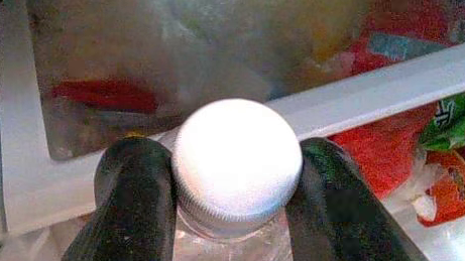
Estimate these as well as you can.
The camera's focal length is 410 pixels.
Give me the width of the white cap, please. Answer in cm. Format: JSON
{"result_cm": 2.8}
